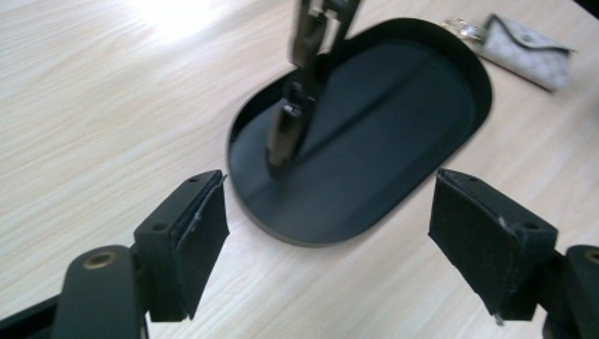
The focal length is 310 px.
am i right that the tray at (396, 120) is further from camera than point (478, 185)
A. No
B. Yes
B.

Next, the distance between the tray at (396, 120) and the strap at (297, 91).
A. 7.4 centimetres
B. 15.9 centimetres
B.

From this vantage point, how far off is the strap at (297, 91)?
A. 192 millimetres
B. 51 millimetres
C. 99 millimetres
A.

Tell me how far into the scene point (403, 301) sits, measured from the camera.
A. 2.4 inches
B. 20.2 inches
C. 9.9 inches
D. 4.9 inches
C.

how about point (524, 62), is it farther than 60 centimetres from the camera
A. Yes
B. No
B.

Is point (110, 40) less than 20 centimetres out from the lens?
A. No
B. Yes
A.

